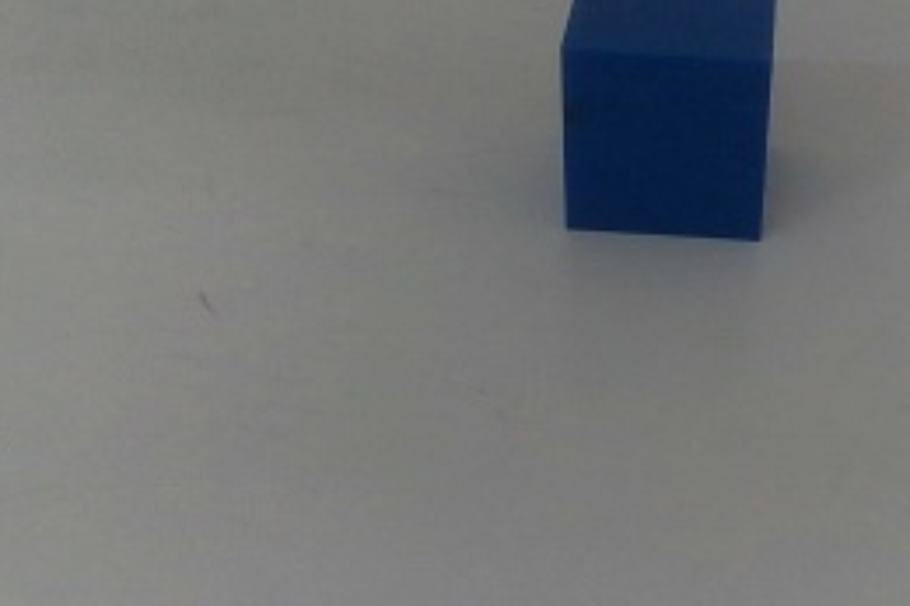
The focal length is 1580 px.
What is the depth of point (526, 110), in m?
0.471
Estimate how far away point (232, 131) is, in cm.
45.4
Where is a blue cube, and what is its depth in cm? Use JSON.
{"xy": [670, 33], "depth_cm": 38.9}
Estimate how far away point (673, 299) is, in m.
0.398
